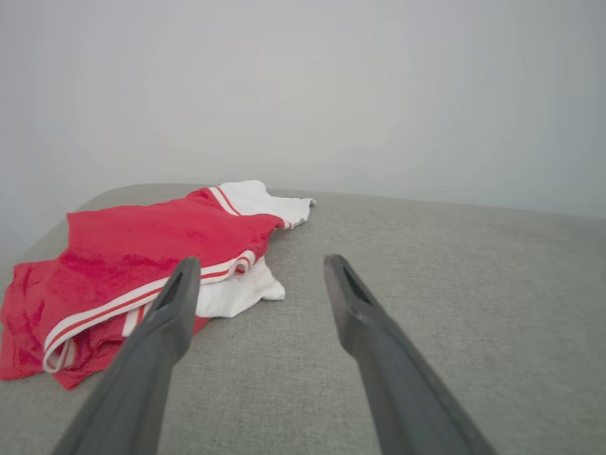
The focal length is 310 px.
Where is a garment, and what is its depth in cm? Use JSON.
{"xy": [78, 296], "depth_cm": 21.1}
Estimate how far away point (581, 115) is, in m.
0.52
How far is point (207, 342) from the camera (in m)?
0.23
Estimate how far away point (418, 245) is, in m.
0.33
